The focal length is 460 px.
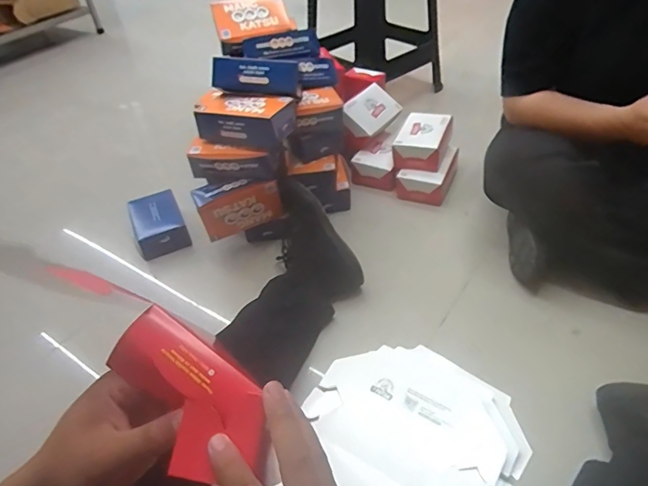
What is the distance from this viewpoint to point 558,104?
32.69 inches

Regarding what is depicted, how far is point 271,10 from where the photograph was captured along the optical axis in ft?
3.597

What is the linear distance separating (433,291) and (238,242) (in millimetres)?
452

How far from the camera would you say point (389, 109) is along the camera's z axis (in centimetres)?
123.2

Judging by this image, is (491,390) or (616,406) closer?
(616,406)

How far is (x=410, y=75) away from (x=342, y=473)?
3.900ft

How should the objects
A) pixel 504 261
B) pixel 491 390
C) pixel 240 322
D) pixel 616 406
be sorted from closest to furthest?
pixel 616 406 < pixel 491 390 < pixel 240 322 < pixel 504 261

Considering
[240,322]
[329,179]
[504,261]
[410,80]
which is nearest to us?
[240,322]

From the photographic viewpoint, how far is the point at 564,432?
2.185ft

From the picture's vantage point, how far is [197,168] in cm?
93.7

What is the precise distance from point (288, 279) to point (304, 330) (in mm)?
107

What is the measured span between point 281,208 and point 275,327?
0.980 feet

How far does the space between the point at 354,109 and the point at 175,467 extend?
101.9 cm

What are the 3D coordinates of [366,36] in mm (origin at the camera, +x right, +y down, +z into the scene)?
(155, -747, 1664)

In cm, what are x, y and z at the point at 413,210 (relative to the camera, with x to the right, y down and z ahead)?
(21.7, -7.9, 111.1)

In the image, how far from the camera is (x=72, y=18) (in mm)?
2066

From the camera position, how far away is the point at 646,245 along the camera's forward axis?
86.2 centimetres

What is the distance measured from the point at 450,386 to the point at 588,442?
19.8 centimetres

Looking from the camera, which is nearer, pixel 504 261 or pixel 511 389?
pixel 511 389

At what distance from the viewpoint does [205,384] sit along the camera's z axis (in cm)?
31.7

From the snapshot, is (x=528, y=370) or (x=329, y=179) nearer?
(x=528, y=370)

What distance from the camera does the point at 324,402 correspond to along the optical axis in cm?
73.3

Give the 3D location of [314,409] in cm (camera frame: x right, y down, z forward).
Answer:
(-1.5, 26.3, 72.7)
